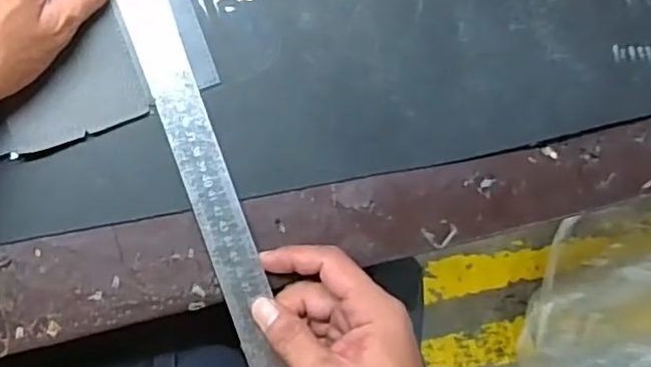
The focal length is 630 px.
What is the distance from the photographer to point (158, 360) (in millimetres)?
466

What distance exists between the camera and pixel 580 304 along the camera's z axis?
1.28 meters

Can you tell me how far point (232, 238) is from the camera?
39.5cm

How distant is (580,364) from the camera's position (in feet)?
4.00

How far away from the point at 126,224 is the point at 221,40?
0.13m

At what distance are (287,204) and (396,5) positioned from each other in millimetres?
151

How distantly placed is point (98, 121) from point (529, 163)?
0.28m

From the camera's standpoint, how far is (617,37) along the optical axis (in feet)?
1.49

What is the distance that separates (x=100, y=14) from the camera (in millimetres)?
376

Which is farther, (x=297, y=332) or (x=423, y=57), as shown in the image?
(x=423, y=57)

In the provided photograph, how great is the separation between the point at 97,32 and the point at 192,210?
126 millimetres

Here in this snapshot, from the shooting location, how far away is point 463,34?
16.87 inches

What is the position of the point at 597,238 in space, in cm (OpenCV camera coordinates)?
(51.8, 10.2, 129.2)

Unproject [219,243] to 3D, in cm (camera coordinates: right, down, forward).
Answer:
(-6.7, 3.7, 39.4)

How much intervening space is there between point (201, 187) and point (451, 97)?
174mm

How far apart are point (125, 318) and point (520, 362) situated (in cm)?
103.7

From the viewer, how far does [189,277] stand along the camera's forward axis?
396mm

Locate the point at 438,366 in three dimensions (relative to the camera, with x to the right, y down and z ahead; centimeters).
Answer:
(20.7, 34.0, 125.7)

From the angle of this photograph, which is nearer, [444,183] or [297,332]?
[297,332]

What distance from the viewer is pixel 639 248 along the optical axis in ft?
4.12

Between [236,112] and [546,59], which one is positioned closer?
[236,112]
